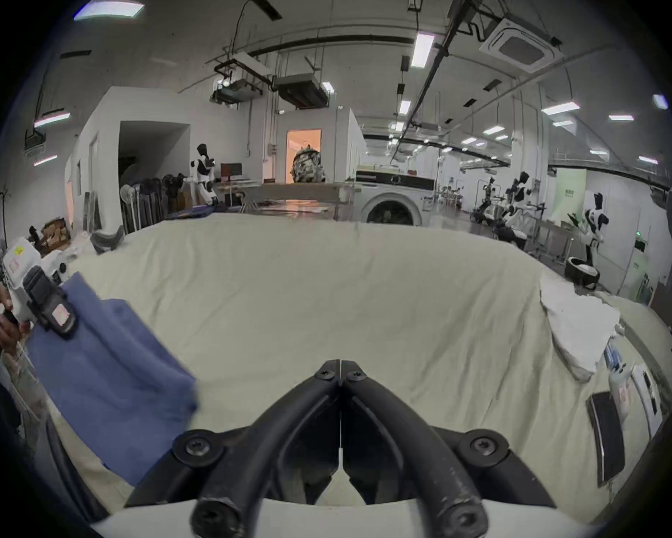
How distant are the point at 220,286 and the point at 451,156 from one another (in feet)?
26.498

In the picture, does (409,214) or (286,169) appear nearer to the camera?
(409,214)

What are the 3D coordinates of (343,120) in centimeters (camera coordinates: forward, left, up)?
(521.2, -21.6, 450.5)

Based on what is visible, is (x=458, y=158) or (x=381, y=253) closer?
(x=381, y=253)

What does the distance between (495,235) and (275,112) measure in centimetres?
695.2

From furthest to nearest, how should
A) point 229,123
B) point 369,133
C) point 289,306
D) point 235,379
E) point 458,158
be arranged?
point 369,133
point 458,158
point 229,123
point 289,306
point 235,379

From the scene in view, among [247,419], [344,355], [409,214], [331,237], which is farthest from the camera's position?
[409,214]

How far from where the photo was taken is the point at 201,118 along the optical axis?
3519 millimetres

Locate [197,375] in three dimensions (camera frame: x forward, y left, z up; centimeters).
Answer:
(19.4, 17.0, -12.9)

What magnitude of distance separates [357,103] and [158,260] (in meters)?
8.423

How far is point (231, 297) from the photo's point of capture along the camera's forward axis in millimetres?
344

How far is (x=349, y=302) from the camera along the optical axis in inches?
13.82

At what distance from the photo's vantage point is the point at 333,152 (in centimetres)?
566.1

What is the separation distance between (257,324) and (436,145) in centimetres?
811.0

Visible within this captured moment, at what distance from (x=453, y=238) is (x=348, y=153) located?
6.198 meters

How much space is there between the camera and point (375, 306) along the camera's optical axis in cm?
34.5

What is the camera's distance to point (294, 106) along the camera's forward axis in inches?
200.17

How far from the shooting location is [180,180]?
3304 millimetres

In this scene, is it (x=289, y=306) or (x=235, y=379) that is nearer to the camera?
(x=235, y=379)

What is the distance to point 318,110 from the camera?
16.935 ft

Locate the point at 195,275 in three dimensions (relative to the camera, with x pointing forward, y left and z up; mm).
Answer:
(403, 323, -13)

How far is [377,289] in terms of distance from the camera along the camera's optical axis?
0.392 metres

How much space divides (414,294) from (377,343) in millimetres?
152
